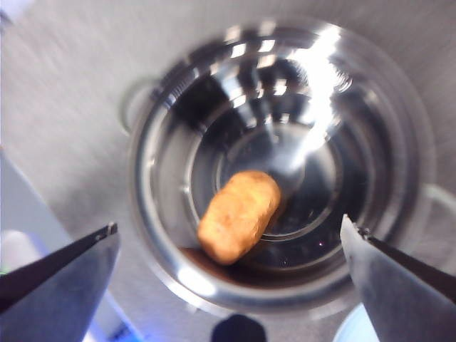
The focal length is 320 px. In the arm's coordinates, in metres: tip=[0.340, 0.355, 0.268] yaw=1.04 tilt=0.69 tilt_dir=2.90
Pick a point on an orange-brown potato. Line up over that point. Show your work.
Orange-brown potato: at (239, 216)
Going straight down, the gripper lands at: (276, 250)
Error right in the image ≈ -0.027 m
Error up in the image ≈ 0.026 m
Image right, in the arm's axes = (cos(yaw), sin(yaw)) = (cos(1.04), sin(1.04)) = (0.506, 0.862)
Image up, in the arm's axes = (-sin(yaw), cos(yaw)) = (-0.862, 0.506)
Move = error right × image right + error up × image up = -0.027 × (0.506, 0.862) + 0.026 × (-0.862, 0.506) = (-0.036, -0.010) m
New position = tip + move = (0.340, 0.355) + (-0.036, -0.010) = (0.304, 0.345) m
Length of the move = √((-0.036)² + (-0.010)²) = 0.037 m
Lined up before moving (within 0.02 m)? 0.037 ≥ 0.02, so no
